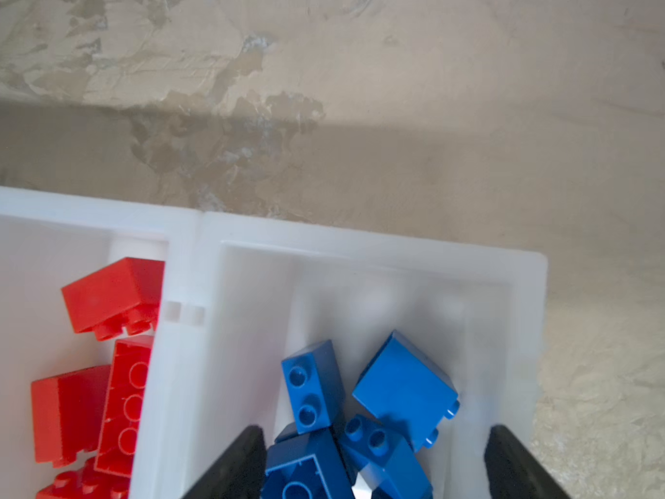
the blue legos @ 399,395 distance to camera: 15 cm.
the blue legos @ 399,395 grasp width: 4 cm.
